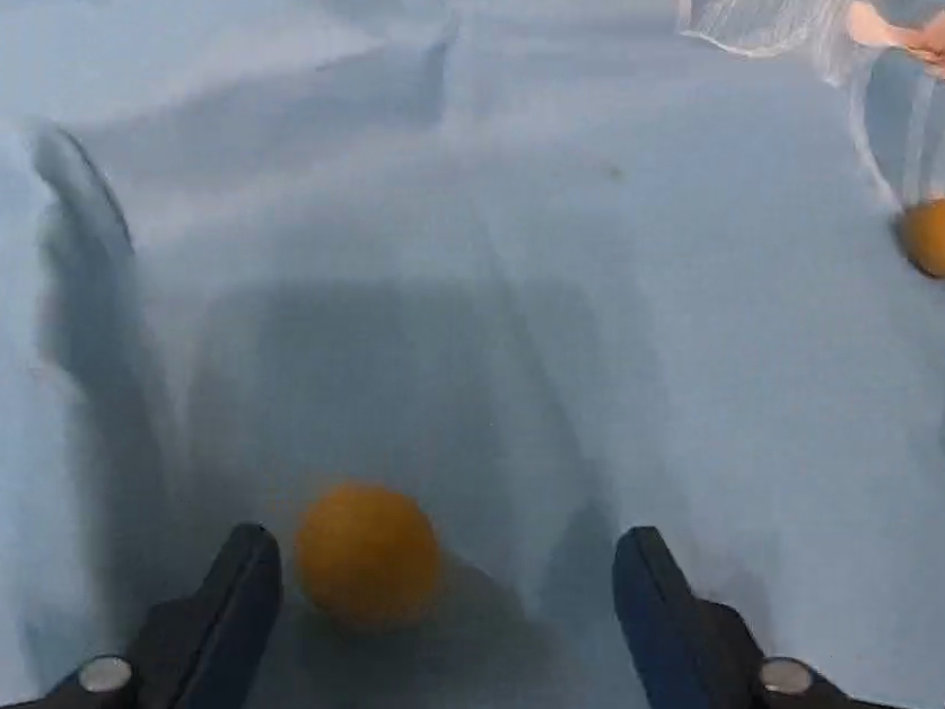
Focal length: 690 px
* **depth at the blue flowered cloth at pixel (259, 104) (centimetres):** 16.0
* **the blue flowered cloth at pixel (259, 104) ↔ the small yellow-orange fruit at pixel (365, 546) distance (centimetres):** 11.4
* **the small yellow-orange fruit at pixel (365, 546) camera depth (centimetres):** 10.6
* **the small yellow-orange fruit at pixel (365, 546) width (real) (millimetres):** 24
